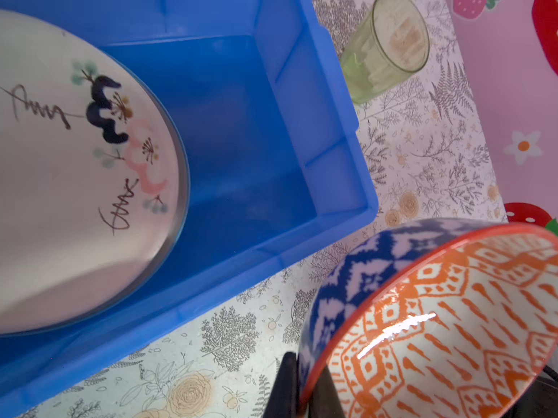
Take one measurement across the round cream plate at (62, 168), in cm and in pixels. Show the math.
Actual span ≈ 18.8 cm
Opposite edges: (78, 38), (78, 317)
Apparent span = 317 − 38 = 279 px
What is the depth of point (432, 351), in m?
0.13
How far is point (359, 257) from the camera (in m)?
0.08
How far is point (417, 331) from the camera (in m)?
0.14
